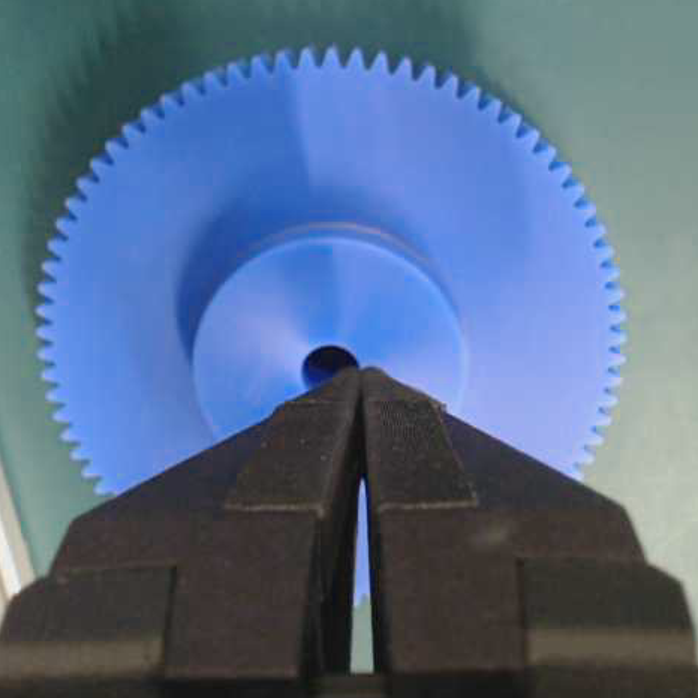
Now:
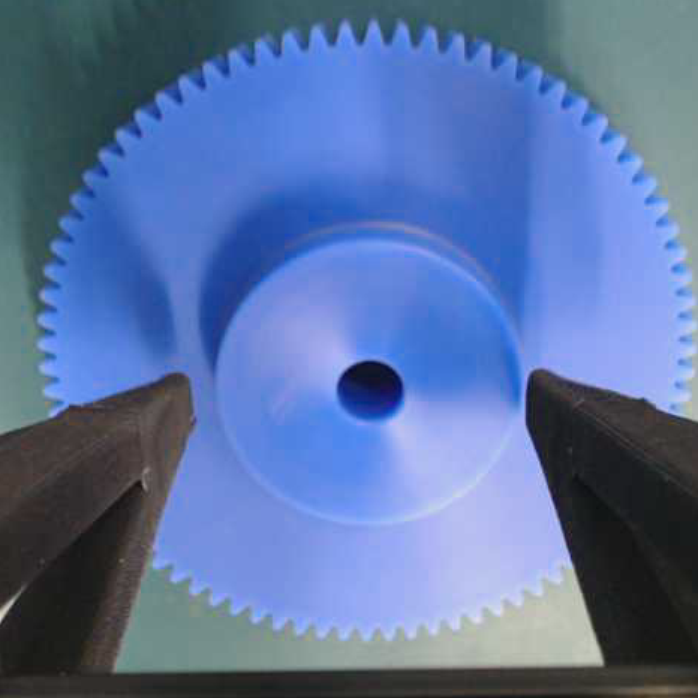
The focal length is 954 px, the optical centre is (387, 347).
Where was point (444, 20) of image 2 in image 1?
[376, 41]
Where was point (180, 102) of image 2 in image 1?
[148, 127]
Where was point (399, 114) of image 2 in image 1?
[339, 126]
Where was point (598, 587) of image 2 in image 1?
on the gripper
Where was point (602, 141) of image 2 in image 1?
[518, 136]
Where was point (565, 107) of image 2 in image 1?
[486, 110]
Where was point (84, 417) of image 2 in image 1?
moved
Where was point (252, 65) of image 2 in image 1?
[208, 91]
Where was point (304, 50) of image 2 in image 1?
[253, 75]
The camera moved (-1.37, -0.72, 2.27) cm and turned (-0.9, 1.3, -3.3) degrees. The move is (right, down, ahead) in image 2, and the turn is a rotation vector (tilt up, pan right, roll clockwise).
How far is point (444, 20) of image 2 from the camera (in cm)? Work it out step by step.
Same point in image 1: (376, 41)
Lens distortion: small
Corrected for the turn = (376, 41) rotated by (0.9, -1.3, 3.3) degrees = (372, 24)
Parallax in x = 372 - 444 = -72 px
Pixels from centre = 372 - 387 = -15 px
Depth = (focal length * move right - pixels from centre * move ahead) / parallax = (954 * (-1.37) - (-15) * 2.27) / (-72) = (-1306.98 - (-34.05)) / (-72) = -1272.93 / (-72) = 17.7 cm
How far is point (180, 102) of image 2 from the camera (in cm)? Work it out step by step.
Same point in image 1: (148, 127)
Lens distortion: small
Corrected for the turn = (148, 127) rotated by (0.9, -1.3, 3.3) degrees = (138, 96)
Parallax in x = 138 - 180 = -42 px
Pixels from centre = 138 - 387 = -249 px
Depth = (focal length * move right - pixels from centre * move ahead) / parallax = (954 * (-1.37) - (-249) * 2.27) / (-42) = (-1306.98 - (-565.23)) / (-42) = -741.75 / (-42) = 17.7 cm
